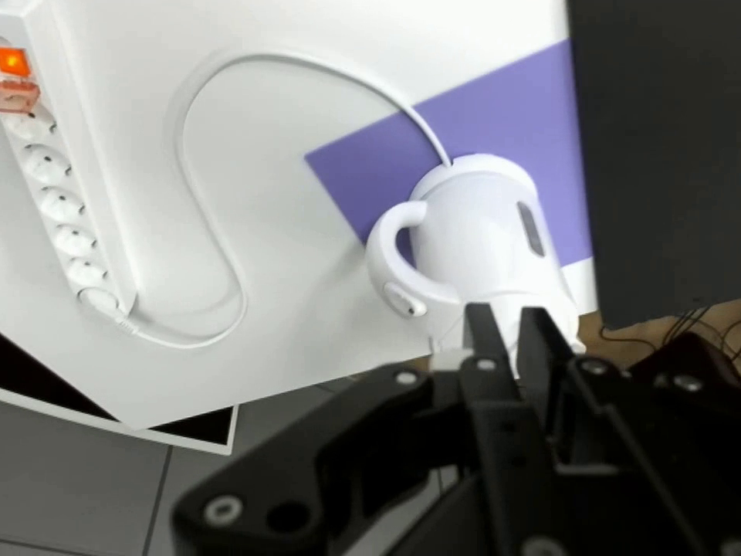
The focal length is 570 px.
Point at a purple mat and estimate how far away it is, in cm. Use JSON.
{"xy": [373, 180], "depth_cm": 55.5}
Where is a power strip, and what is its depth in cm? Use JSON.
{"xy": [49, 171], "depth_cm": 49.3}
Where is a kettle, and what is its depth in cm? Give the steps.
Pixel: (481, 242)
Endpoints: (384, 300), (551, 243)
Apparent size = √((551 - 384)² + (300 - 243)²) = 176 px
Actual size ≈ 14.9 cm
Distance from the camera = focal length × actual size / apparent size = 570 × 14.9 / 176 = 48.3 cm
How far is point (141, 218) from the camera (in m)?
0.570
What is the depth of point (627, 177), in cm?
56.5
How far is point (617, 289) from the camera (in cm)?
67.9
